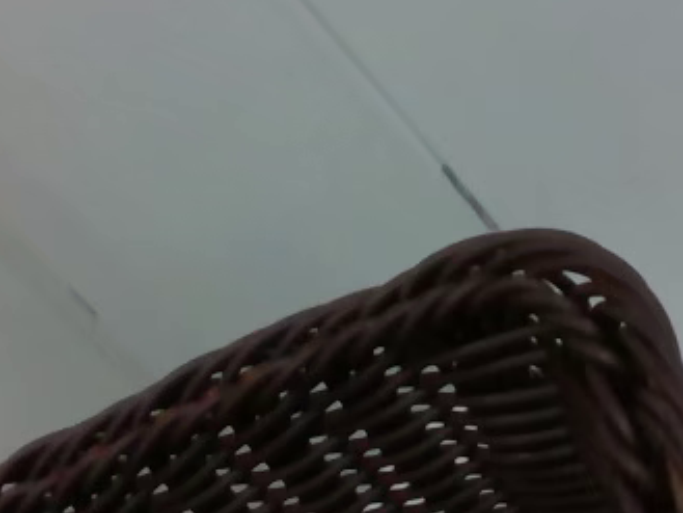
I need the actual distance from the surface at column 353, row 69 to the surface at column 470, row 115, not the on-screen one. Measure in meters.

0.07 meters

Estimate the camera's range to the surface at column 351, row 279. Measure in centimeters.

81 centimeters

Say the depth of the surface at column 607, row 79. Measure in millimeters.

513 millimeters

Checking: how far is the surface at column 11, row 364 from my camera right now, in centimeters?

128 centimeters

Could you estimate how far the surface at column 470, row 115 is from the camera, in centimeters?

59 centimeters

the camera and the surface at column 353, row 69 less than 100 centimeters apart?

yes

